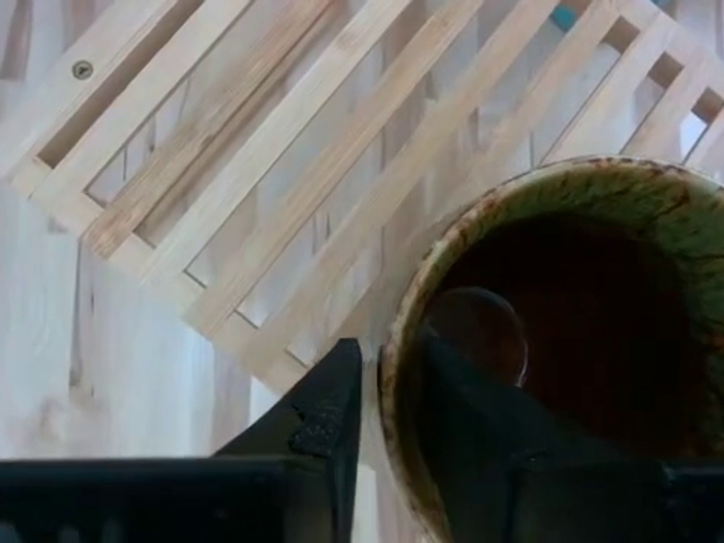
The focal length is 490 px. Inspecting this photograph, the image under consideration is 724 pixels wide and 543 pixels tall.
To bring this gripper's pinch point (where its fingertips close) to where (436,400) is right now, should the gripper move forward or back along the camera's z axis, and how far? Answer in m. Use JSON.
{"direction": "back", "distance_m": 0.023}

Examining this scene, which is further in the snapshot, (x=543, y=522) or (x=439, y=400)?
(x=439, y=400)

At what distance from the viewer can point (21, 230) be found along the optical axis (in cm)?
35.7

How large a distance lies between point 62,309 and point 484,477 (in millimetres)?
376

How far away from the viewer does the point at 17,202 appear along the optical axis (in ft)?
1.175

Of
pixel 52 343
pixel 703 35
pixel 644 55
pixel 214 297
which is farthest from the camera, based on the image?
pixel 703 35

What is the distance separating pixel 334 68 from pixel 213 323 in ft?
0.403

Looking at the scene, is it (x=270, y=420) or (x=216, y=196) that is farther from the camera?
(x=216, y=196)

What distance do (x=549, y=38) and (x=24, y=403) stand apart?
51.8 centimetres

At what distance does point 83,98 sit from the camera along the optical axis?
0.661ft

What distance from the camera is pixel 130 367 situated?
0.358m

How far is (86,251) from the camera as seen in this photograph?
36.1 centimetres

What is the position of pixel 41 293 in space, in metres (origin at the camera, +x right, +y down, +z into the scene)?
(-0.240, 0.016, 0.354)

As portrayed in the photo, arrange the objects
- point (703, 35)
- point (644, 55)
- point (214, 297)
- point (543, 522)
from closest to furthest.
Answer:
point (543, 522) → point (214, 297) → point (644, 55) → point (703, 35)

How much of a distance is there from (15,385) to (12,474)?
1.290ft

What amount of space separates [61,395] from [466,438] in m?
0.371

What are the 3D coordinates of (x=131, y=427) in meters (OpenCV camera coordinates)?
(-0.171, 0.116, 0.354)

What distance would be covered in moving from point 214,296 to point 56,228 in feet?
0.774

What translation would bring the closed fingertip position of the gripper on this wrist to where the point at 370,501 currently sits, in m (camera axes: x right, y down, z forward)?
(0.000, 0.154, 0.257)

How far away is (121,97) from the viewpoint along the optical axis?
0.672ft

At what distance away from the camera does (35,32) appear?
0.372 m

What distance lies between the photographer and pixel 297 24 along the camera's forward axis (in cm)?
21.7

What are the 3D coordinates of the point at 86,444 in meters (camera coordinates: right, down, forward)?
(-0.203, 0.127, 0.348)

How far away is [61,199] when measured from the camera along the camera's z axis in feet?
0.651

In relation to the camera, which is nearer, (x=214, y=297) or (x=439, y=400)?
(x=439, y=400)

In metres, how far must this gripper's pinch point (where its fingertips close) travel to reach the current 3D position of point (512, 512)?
0.053

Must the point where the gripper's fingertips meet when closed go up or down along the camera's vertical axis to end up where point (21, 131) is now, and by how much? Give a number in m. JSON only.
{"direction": "up", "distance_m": 0.078}
